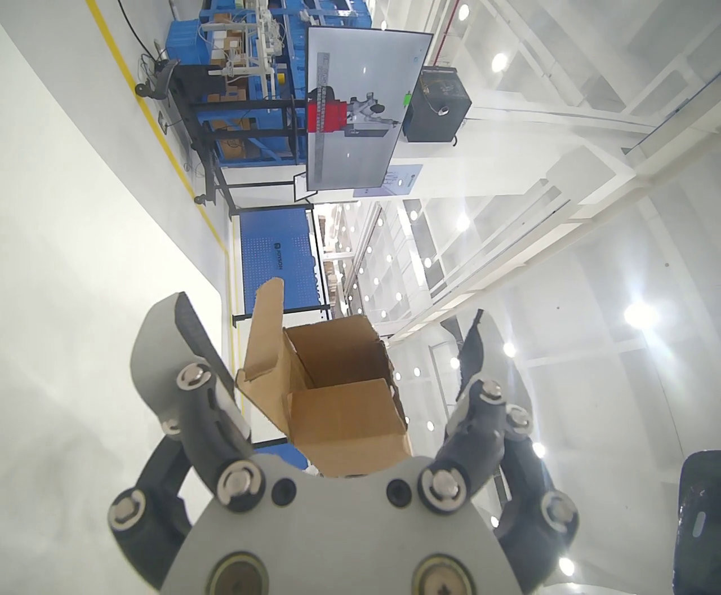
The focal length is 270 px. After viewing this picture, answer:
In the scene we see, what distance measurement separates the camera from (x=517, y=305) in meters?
4.665

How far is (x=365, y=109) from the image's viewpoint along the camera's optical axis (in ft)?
6.863

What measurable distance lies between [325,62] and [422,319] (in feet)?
16.713

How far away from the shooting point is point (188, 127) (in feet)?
6.480

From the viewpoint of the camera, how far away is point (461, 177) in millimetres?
3429

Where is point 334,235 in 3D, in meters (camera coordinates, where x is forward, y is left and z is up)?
(6.695, 0.258, 1.656)

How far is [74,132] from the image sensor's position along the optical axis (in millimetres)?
256

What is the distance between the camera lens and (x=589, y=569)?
10.827 ft

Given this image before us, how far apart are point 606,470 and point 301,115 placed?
5.600 meters

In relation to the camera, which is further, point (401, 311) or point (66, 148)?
point (401, 311)

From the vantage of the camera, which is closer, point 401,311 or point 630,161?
point 630,161

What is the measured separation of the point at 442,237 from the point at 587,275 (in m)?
2.519

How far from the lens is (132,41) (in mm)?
1388

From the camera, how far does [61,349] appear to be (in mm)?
234

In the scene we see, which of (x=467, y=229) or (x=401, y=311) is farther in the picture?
(x=401, y=311)

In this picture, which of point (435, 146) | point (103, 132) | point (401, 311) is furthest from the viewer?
point (401, 311)

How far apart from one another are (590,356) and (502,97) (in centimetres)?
364.6

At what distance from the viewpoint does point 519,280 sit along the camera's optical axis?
15.267 ft

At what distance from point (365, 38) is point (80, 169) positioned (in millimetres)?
2119

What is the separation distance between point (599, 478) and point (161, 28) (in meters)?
6.797

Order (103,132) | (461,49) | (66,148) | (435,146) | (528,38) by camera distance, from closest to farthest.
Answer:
(66,148) < (103,132) < (435,146) < (528,38) < (461,49)

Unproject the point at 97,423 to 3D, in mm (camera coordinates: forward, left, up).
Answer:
(271, 265, -130)

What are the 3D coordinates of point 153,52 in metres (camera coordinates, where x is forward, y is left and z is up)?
(1.656, 1.294, 1.692)
